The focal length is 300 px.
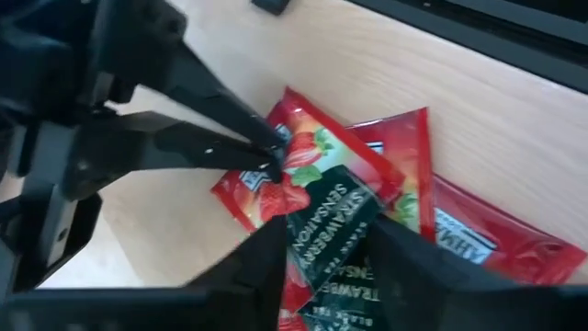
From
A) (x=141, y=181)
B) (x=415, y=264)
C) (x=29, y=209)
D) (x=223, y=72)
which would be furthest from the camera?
(x=141, y=181)

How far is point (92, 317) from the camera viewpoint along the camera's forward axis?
36 mm

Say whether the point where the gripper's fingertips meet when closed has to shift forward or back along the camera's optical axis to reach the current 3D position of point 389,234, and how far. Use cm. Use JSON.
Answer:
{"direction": "back", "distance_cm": 2.4}

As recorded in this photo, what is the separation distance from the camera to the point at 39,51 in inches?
3.80

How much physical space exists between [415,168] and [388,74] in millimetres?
37

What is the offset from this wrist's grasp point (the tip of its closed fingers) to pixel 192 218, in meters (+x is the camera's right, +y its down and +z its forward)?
(-0.061, 0.005, 0.035)

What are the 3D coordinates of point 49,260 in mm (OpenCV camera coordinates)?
(-104, 39, 124)

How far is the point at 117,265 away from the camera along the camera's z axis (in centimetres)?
17.0

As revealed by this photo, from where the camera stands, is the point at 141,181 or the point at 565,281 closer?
the point at 565,281

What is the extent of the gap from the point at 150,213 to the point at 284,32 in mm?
116

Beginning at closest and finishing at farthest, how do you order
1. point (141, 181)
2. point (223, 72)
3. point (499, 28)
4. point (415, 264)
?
point (415, 264)
point (499, 28)
point (223, 72)
point (141, 181)

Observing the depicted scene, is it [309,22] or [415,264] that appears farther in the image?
[309,22]

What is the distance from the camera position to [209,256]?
0.447 ft

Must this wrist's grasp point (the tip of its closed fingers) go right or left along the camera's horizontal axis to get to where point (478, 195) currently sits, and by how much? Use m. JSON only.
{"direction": "right", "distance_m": 0.044}

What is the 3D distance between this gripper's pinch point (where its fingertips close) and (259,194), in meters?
0.03

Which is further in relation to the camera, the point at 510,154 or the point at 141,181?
the point at 141,181

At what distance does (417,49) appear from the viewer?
0.10 metres

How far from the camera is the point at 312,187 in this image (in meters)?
0.11

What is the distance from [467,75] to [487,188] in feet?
0.12

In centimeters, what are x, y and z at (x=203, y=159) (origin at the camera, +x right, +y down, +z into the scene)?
(-4.1, -0.4, 13.0)

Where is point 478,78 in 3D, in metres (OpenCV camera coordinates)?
(0.057, -0.028, 0.093)

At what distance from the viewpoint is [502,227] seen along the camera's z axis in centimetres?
8.2

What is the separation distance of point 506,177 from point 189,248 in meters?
0.13

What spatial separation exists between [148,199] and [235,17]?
107 mm

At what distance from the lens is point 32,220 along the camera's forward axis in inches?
4.60

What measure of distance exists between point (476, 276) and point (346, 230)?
0.04 metres

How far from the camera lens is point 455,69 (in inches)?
3.79
